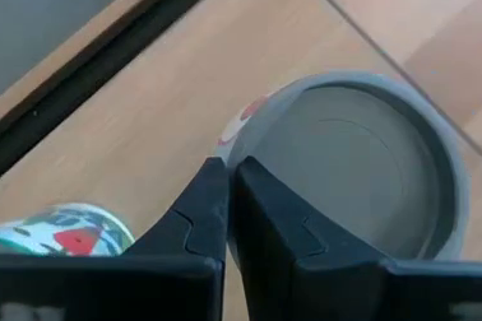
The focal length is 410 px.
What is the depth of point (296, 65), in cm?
19.0
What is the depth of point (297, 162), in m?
0.109
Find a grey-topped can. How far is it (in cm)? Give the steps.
Position in the image: (358, 170)
Opposite edges: (268, 97), (469, 210)
Span in pixels = √((469 - 268)² + (210 - 97)²) = 231 px
Actual span ≈ 5.8 cm
Distance from the camera = focal length × actual span / span in pixels = 410 × 5.8 / 231 = 10.3 cm
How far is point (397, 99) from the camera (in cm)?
10.9
